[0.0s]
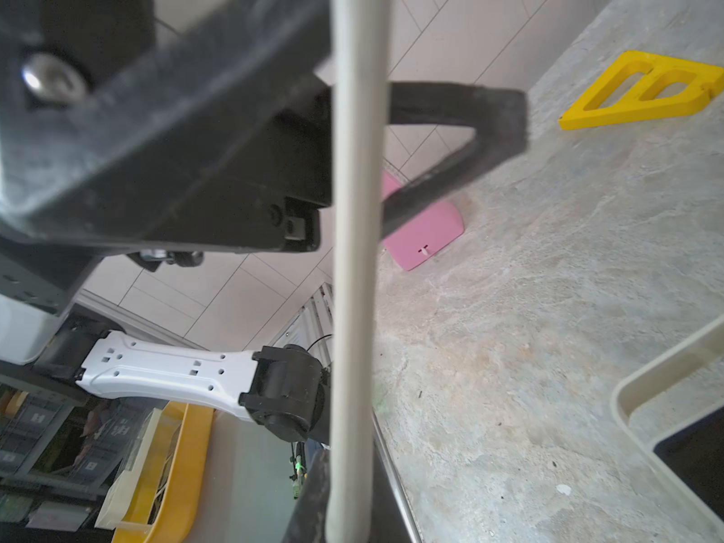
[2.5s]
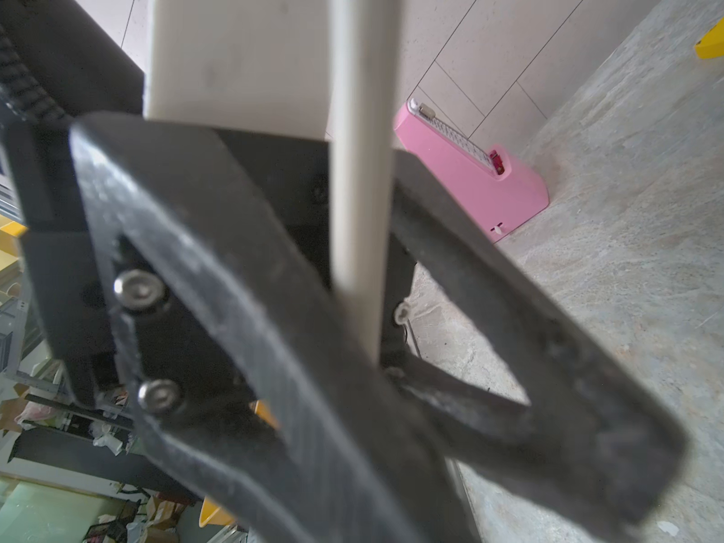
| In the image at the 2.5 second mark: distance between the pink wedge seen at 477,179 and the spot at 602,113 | 16.8 centimetres. |
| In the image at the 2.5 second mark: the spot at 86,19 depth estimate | 9.6 centimetres. |
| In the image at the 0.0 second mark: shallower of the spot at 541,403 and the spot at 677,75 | The spot at 541,403. |
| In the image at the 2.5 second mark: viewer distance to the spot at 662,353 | 24.4 centimetres. |
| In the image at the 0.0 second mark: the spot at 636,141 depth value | 35.2 centimetres. |
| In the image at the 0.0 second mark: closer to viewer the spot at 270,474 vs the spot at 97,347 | The spot at 97,347. |
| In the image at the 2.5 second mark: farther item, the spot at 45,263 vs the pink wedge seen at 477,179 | The pink wedge seen at 477,179. |
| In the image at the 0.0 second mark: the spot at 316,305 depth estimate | 65.9 centimetres. |
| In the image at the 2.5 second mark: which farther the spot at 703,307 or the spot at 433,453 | The spot at 703,307. |
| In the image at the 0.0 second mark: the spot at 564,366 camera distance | 28.2 centimetres. |
